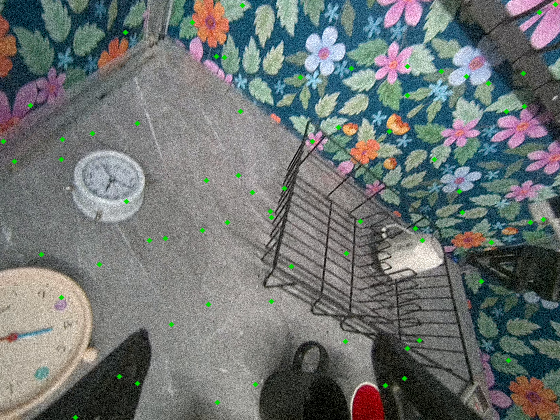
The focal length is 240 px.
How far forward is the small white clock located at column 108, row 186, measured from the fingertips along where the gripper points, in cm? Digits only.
23.8
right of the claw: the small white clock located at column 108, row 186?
nope
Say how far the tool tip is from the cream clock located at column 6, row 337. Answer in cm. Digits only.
27.9
